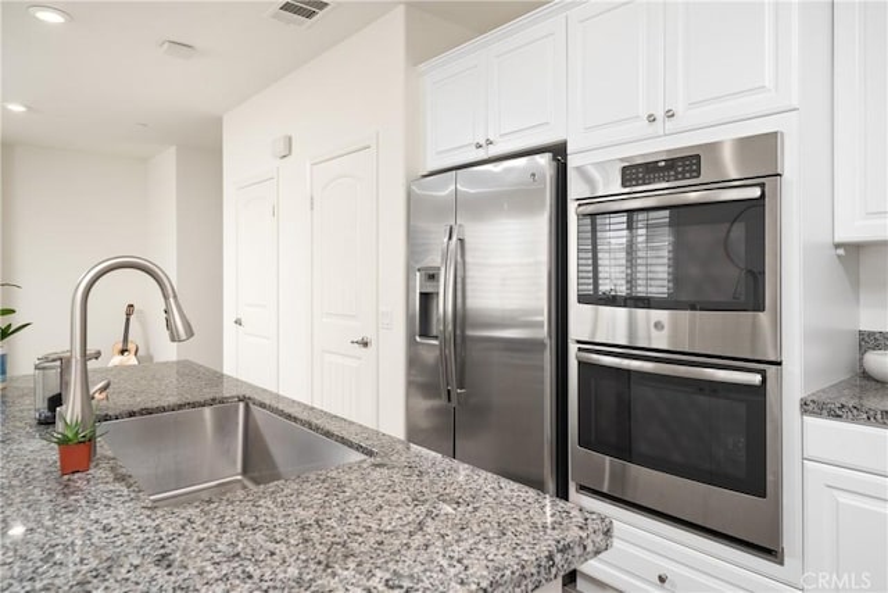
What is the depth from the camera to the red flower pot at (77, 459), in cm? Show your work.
Edges: (58, 457), (93, 457)
Physical span across the view ≈ 6.5 cm
Apparent span = 93 - 58 = 35 px
Focal length ≈ 550 px
Depth = focal length × physical span / apparent span = 550 × 6.5 / 35 = 102.1 cm
